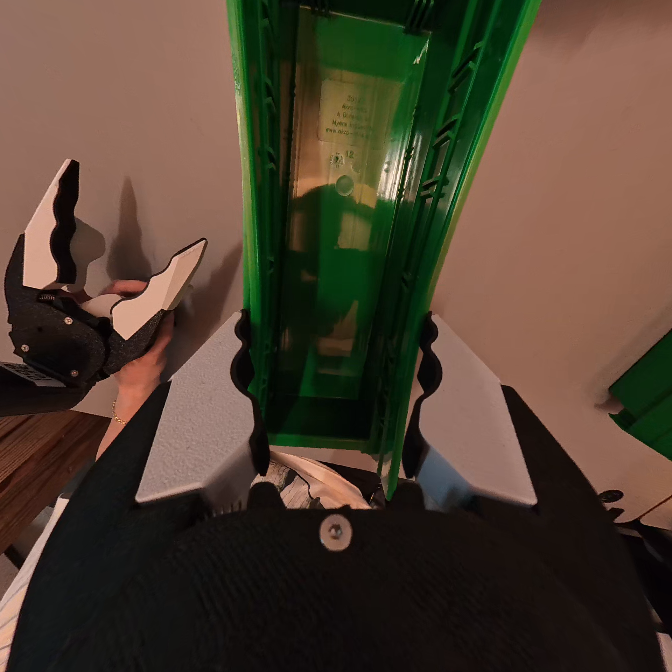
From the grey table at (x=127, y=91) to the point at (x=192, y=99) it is 54 millimeters.
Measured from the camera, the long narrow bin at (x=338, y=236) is 186 millimeters away.
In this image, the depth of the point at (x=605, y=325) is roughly 302 millimeters.
